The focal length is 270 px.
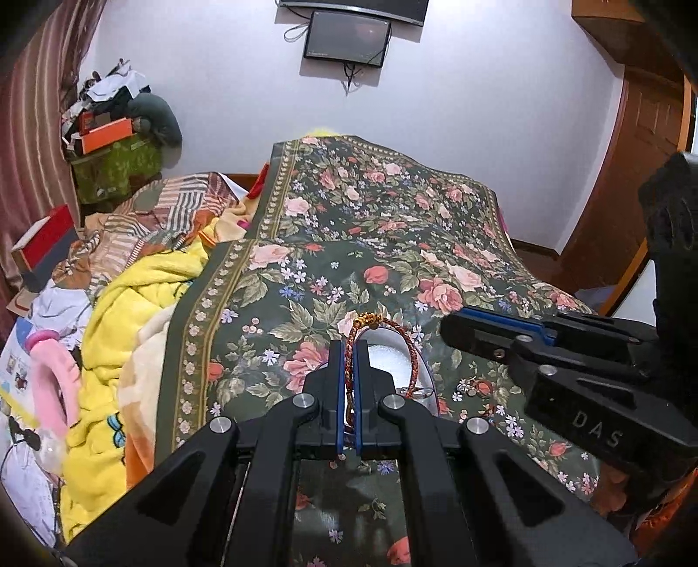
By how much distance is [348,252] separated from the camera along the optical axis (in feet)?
1.046

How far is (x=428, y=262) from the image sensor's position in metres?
0.326

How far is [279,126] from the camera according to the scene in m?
1.208

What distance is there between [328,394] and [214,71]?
5.149 ft

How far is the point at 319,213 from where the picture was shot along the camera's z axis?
20.28 inches

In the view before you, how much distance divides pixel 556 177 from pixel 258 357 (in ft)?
7.063

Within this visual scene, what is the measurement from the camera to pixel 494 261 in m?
0.606

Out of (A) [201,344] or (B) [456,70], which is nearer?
(A) [201,344]

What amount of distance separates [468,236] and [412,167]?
10.18 inches

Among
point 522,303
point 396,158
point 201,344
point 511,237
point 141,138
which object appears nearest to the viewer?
point 201,344

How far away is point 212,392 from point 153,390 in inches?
2.87

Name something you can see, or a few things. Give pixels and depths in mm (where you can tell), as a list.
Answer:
- pink band [53,380]
- red-and-gold braided bracelet [408,345]
- wooden door [628,153]
- open purple heart-shaped box [425,371]: 213 mm
- yellow blanket [127,332]: 236 mm

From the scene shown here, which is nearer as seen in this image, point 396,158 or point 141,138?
point 396,158

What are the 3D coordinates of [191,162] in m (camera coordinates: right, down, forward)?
(-0.929, -0.693, 1.257)

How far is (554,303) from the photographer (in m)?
0.325

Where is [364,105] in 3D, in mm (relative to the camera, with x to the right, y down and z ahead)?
(75, -907, 1171)

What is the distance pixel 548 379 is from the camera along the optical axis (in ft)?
0.214

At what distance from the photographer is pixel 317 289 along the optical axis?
0.910 feet
